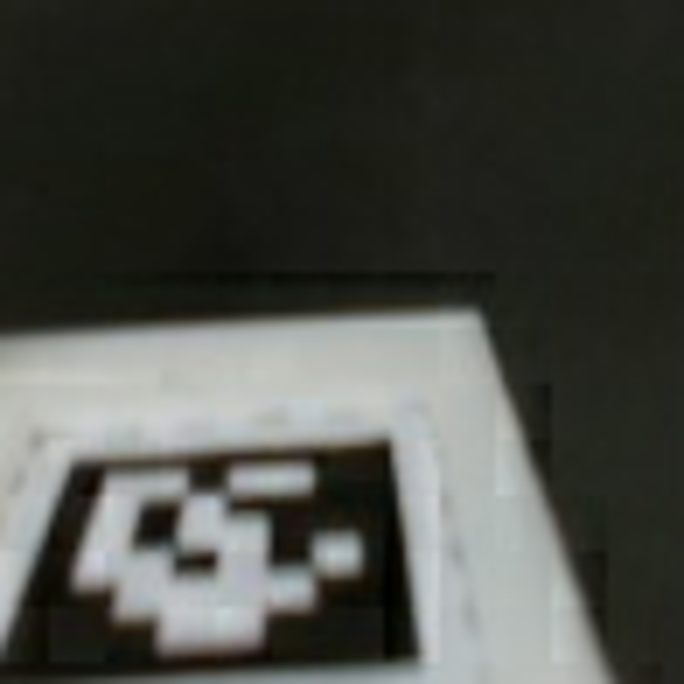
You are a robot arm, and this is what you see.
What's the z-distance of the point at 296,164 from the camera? around 12.6 centimetres
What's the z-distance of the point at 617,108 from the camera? around 12.6 centimetres
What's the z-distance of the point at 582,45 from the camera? around 12.4 centimetres
